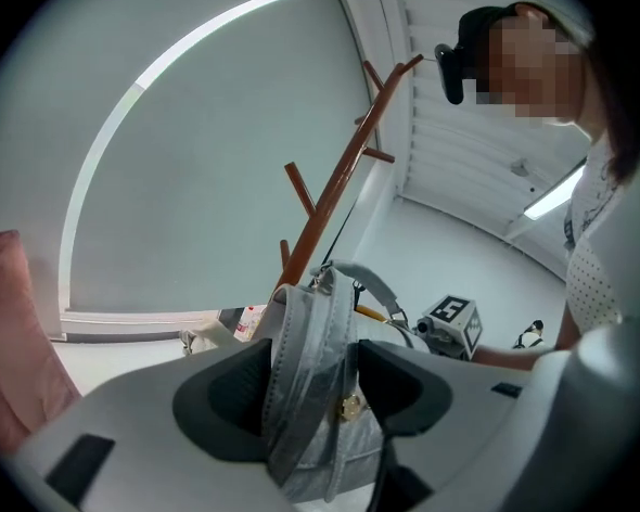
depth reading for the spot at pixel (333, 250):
168 cm.
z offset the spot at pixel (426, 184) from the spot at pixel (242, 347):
204 cm.
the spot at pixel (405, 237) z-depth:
231 cm.
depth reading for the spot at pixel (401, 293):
217 cm.
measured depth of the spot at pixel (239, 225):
65 cm.
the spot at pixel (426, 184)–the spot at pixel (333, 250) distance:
181 cm.
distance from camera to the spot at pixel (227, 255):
66 cm.
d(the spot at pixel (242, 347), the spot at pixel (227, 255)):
70 cm.
